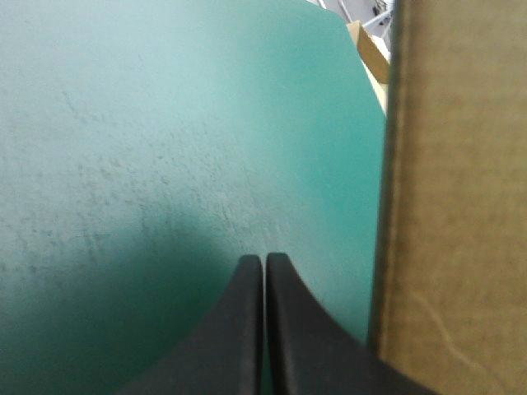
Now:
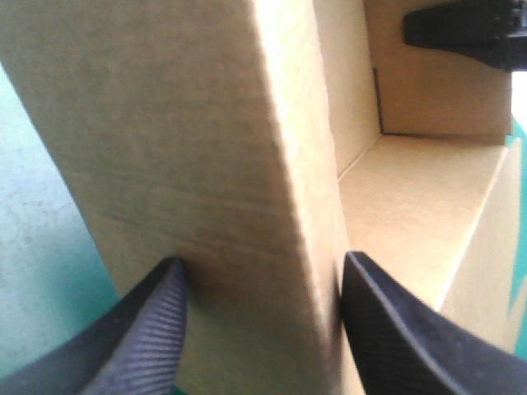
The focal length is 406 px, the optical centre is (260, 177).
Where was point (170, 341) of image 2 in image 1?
on the gripper
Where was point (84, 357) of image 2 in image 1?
on the gripper
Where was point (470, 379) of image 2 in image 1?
on the gripper
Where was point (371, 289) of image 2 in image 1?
on the gripper
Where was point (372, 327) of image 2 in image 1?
on the gripper
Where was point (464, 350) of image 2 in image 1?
on the gripper
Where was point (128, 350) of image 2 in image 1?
on the gripper
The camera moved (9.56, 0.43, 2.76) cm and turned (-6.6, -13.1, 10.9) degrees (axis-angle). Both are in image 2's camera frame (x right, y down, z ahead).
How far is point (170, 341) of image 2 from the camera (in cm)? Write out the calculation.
In image 1: it moves with the camera, so can't triangulate
Estimated depth: about 10.0 cm
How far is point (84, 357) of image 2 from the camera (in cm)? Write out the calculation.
In image 1: it moves with the camera, so can't triangulate
Estimated depth: about 6.9 cm
